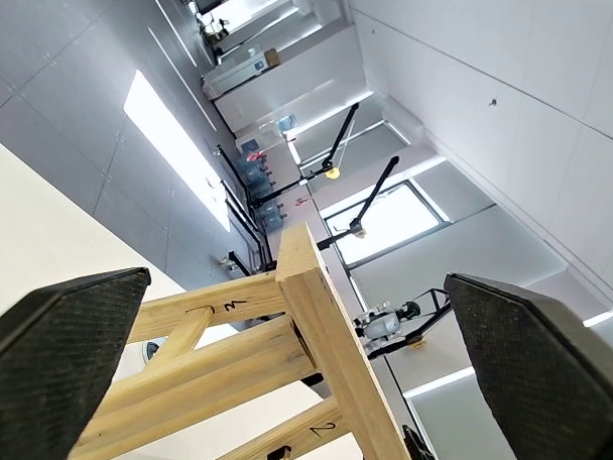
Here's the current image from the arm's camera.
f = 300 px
Say the depth of the point at (x=295, y=375). Measure in inches. Digits only.

5.4

How far into the scene is the point at (x=92, y=378), counting from the camera, in inches? Digits only.

2.8

Please tell me the depth of the point at (x=88, y=349) as seen from the camera. Measure in inches. Digits only.

2.8

Would the point at (x=48, y=358) be farther from the viewpoint than the point at (x=220, y=308)?

No.

What is the depth value of the point at (x=58, y=370), in inches? Digits only.

2.4

Looking at this photo, what's the depth of the point at (x=501, y=397), in inches? Digits only.

2.7

